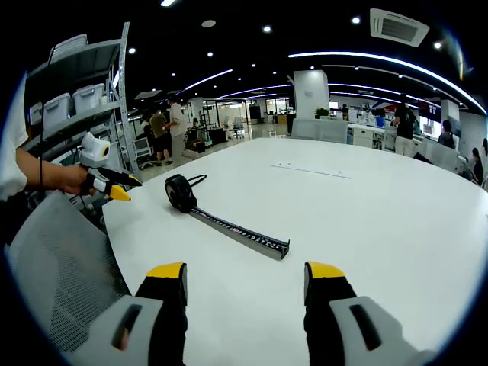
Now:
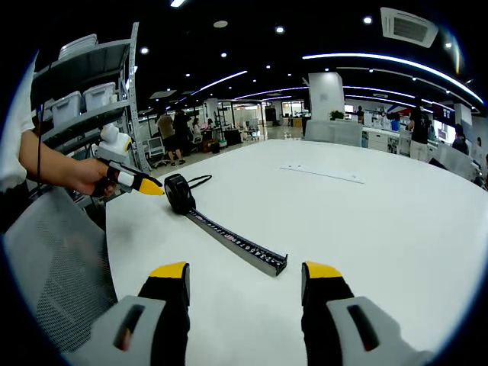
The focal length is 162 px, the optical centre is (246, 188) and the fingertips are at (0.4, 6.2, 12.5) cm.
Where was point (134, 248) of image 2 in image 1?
[140, 248]
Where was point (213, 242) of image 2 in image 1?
[218, 235]
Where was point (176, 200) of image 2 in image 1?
[178, 200]
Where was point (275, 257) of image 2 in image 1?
[279, 243]
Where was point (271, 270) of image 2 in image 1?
[276, 254]
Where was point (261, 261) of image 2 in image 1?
[268, 248]
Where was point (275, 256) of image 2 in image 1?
[279, 242]
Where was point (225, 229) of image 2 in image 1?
[229, 223]
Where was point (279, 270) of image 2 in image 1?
[284, 253]
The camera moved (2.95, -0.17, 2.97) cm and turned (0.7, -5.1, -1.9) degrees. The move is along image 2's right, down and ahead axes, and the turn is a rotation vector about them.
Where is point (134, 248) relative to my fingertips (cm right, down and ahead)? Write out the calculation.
In image 1: (140, 248)
Lens distortion: too large to triangulate
Estimated depth ≈ 24.3 cm
Right of the camera ≈ -21.9 cm
Down from the camera ≈ 11.9 cm
From the fingertips = (right, down, depth) - fingertips = (-21.9, 11.9, 24.3) - (0.4, 6.2, 12.5) = (-22.3, 5.7, 11.8) cm
Between the fingers? no
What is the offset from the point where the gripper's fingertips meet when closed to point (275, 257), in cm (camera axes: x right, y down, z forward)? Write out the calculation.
In image 1: (279, 243)
Lens distortion: small
With the camera's turn undone = (279, 243) rotated by (-0.7, 5.1, 1.9) degrees = (293, 248)
Parallax in x = 293 - 275 = 18 px
Pixels from centre = 293 - 246 = 47 px
Depth = (focal length × move right - pixels from centre × move ahead) / parallax = (162 × 2.95 - 47 × 2.97) / 18 = (477.9 - 139.59) / 18 = 338.31 / 18 = 18.8 cm
Right of the camera ≈ 3.6 cm
Down from the camera ≈ 8.7 cm
From the fingertips = (right, down, depth) - fingertips = (3.6, 8.7, 18.8) - (0.4, 6.2, 12.5) = (3.2, 2.5, 6.3) cm
Between the fingers? no
